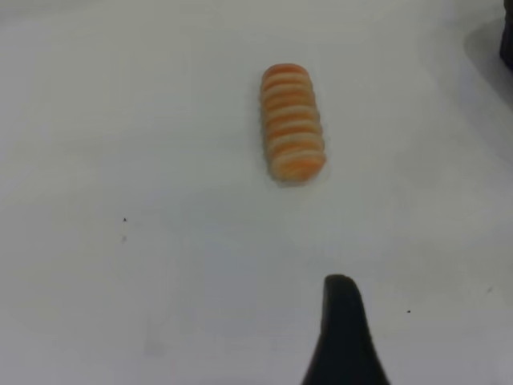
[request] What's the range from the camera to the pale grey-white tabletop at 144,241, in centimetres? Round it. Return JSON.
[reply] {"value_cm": 50}
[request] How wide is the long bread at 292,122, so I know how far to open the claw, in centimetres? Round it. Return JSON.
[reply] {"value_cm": 7}
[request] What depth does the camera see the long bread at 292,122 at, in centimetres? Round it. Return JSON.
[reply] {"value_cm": 52}
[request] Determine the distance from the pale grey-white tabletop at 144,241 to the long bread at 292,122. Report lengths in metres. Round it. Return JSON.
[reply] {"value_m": 0.20}
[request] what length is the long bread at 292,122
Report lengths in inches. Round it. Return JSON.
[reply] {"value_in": 6}
